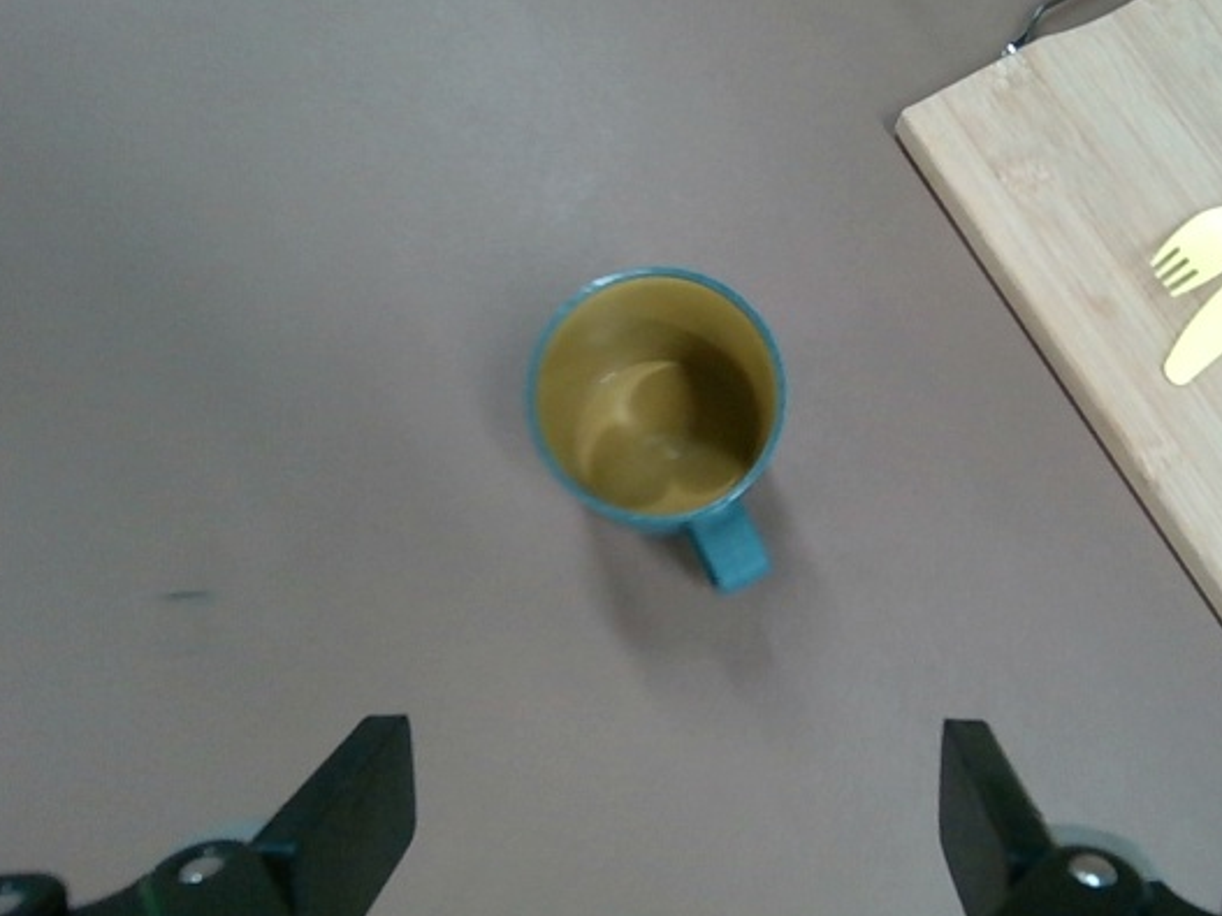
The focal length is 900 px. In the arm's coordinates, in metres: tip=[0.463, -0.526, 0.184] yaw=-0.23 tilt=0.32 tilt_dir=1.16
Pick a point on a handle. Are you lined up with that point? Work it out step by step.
Handle: pixel (729, 543)
Where the gripper would land: (681, 703)
Error right in the picture ~ 0.016 m
Error up in the picture ~ 0.055 m
Picture right, in the arm's axes = (cos(yaw), sin(yaw)) = (cos(-0.23), sin(-0.23)) = (0.974, -0.228)
Picture up, in the arm's axes = (-sin(yaw), cos(yaw)) = (0.228, 0.974)
Move = error right * picture right + error up * picture up = 0.016 * (0.974, -0.228) + 0.055 * (0.228, 0.974) = (0.028, 0.050) m
New position = tip + move = (0.463, -0.526) + (0.028, 0.050) = (0.491, -0.476) m
Distance to move = sqrt(0.028**2 + 0.050**2) = 0.057 m
Lined up (within 0.02 m)? 0.057 >= 0.02, so no
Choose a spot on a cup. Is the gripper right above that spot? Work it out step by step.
Cup: pixel (657, 397)
Where the gripper would land: (681, 703)
Error right in the picture ~ -0.010 m
Error up in the picture ~ 0.125 m
Picture right, in the arm's axes = (cos(yaw), sin(yaw)) = (cos(-0.23), sin(-0.23)) = (0.974, -0.228)
Picture up, in the arm's axes = (-sin(yaw), cos(yaw)) = (0.228, 0.974)
Move = error right * picture right + error up * picture up = -0.010 * (0.974, -0.228) + 0.125 * (0.228, 0.974) = (0.019, 0.124) m
New position = tip + move = (0.463, -0.526) + (0.019, 0.124) = (0.482, -0.402) m
Distance to move = sqrt(0.019**2 + 0.124**2) = 0.125 m
Lined up (within 0.02 m)? 0.125 >= 0.02, so no
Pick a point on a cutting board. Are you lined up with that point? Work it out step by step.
Cutting board: pixel (1151, 114)
Where the gripper would land: (681, 703)
Error right in the picture ~ 0.212 m
Error up in the picture ~ 0.251 m
Picture right, in the arm's axes = (cos(yaw), sin(yaw)) = (cos(-0.23), sin(-0.23)) = (0.974, -0.228)
Picture up, in the arm's axes = (-sin(yaw), cos(yaw)) = (0.228, 0.974)
Move = error right * picture right + error up * picture up = 0.212 * (0.974, -0.228) + 0.251 * (0.228, 0.974) = (0.264, 0.196) m
New position = tip + move = (0.463, -0.526) + (0.264, 0.196) = (0.727, -0.330) m
Distance to move = sqrt(0.264**2 + 0.196**2) = 0.329 m
Lined up (within 0.02 m)? 0.329 >= 0.02, so no
